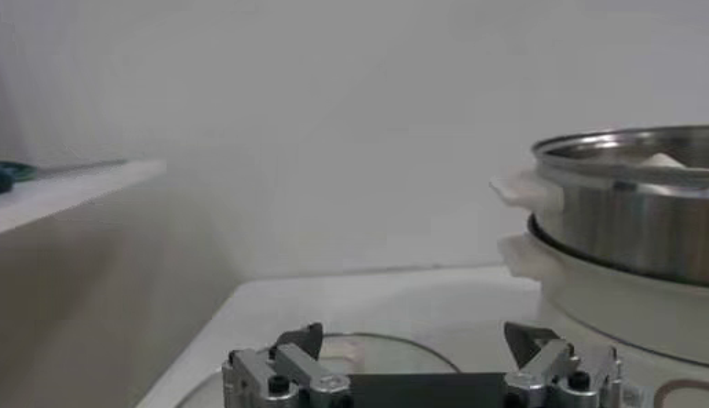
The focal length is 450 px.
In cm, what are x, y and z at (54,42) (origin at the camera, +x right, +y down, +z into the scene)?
(-42.7, -23.0, 69.1)

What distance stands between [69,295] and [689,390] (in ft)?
2.860

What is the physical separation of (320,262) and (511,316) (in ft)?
1.057

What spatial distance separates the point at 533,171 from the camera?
385 mm

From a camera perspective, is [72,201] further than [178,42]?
No

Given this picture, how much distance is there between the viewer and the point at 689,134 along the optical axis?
45.1 centimetres

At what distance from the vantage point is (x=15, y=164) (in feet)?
2.142

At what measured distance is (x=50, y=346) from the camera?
32.24 inches

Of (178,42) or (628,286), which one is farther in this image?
(178,42)

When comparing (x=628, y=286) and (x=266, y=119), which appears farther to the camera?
(x=266, y=119)

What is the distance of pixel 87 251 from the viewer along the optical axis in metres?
0.770

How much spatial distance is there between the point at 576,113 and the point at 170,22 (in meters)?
0.600

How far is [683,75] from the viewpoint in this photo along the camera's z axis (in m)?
0.623

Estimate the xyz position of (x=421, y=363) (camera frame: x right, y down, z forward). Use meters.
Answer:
(0.070, 0.163, 0.453)

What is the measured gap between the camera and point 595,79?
0.636 meters

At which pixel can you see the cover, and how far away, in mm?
(373,354), 484 mm

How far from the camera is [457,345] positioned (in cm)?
49.4

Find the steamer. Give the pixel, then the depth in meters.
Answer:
(690, 221), 0.253 meters

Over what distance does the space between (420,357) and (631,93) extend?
49.8cm
